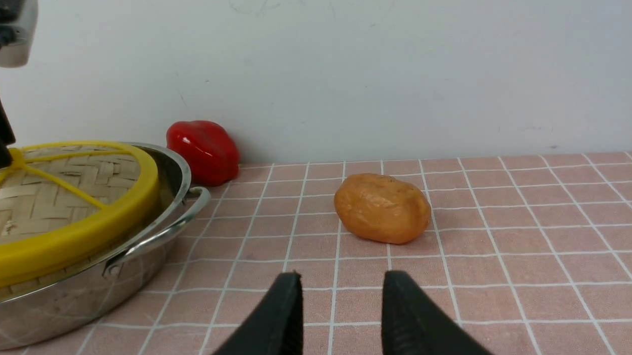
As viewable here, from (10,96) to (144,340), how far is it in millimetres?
418

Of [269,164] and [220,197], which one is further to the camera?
[269,164]

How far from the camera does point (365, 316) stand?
0.333m

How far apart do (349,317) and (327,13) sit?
313 mm

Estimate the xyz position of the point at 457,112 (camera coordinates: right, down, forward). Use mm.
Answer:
(163, -75, 527)

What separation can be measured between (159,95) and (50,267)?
298 mm

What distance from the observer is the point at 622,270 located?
35.1 centimetres

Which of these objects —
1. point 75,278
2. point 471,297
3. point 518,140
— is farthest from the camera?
point 518,140

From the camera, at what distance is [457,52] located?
49.1 cm

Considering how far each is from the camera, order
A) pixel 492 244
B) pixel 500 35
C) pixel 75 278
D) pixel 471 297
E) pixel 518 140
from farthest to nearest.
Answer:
1. pixel 518 140
2. pixel 500 35
3. pixel 492 244
4. pixel 471 297
5. pixel 75 278

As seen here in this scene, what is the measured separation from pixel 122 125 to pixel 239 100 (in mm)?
161

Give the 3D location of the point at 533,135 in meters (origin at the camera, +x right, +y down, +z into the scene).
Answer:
(0.252, -0.048, 0.532)

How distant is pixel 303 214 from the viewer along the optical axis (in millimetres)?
468

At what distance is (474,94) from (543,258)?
0.699 feet

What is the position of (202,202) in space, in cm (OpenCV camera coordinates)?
(-9.0, 1.9, 35.9)

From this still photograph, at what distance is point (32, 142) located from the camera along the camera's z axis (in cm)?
60.9

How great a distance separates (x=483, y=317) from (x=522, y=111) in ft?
0.936

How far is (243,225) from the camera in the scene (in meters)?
0.459

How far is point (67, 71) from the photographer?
21.56 inches

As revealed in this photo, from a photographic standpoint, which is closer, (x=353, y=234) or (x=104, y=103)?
(x=353, y=234)

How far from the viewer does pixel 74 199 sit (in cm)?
36.4

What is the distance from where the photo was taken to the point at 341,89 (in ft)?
1.728

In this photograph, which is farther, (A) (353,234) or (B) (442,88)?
(B) (442,88)
